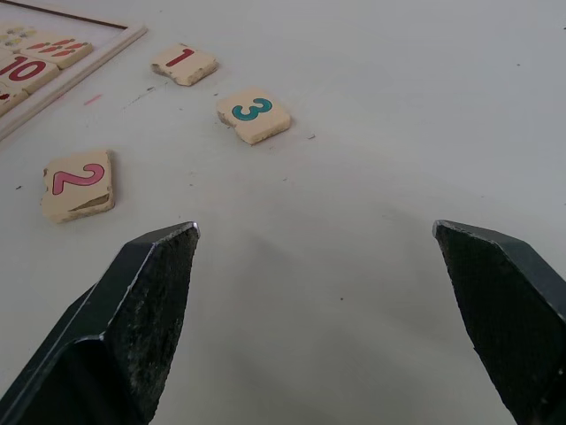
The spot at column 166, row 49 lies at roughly 22 cm from the camera.
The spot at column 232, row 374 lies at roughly 9 cm from the camera.
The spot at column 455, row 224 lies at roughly 9 cm from the camera.
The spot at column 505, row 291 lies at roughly 7 cm from the camera.
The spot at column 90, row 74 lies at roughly 21 cm from the camera.
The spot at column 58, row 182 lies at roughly 15 cm from the camera.
